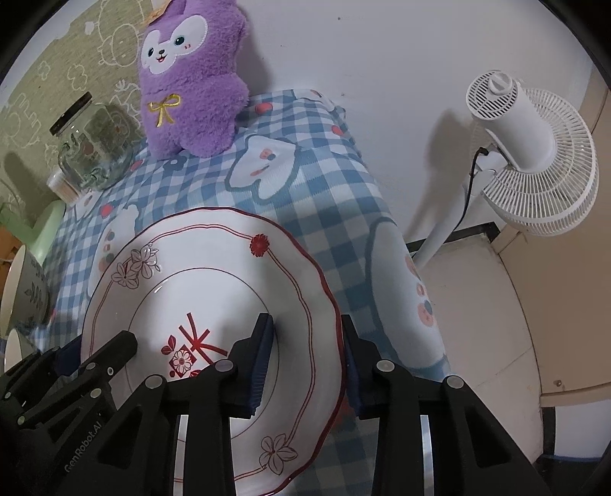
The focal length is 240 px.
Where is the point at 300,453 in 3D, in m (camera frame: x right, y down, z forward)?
(-0.001, 0.077, 0.072)

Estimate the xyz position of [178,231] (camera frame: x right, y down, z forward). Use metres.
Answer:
(-0.083, -0.021, 0.140)

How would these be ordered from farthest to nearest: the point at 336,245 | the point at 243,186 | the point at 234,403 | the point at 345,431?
1. the point at 243,186
2. the point at 336,245
3. the point at 345,431
4. the point at 234,403

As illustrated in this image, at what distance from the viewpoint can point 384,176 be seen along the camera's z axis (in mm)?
492

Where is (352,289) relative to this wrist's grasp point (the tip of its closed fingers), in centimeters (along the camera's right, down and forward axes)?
(2.8, -2.0, 1.1)

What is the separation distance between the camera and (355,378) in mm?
75

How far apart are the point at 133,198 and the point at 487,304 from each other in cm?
117.3

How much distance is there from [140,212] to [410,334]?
258 millimetres

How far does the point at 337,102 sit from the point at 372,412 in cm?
39.7

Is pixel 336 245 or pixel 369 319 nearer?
pixel 369 319

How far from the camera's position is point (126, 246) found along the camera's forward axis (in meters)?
0.135

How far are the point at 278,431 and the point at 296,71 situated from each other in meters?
0.386

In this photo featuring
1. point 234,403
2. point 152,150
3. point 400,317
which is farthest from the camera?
point 152,150

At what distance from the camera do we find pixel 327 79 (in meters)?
0.273

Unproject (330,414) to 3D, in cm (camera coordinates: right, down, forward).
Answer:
(1.1, 6.0, 7.8)

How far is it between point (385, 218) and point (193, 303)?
140 mm

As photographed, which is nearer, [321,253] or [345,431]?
[345,431]

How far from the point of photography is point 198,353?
0.410ft

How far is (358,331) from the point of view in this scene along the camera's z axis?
0.129 meters

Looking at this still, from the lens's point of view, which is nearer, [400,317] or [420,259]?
[400,317]

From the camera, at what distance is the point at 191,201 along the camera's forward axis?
18.9 centimetres

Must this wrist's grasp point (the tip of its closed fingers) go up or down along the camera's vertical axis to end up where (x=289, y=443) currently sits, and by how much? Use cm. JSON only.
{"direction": "down", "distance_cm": 3.9}

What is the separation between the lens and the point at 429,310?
0.130 metres

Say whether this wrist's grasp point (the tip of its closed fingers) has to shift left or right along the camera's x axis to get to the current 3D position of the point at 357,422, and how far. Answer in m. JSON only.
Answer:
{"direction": "right", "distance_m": 0.028}

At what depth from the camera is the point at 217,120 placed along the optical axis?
0.192m

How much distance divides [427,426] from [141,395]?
0.135m

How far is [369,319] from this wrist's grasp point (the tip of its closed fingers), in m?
0.037
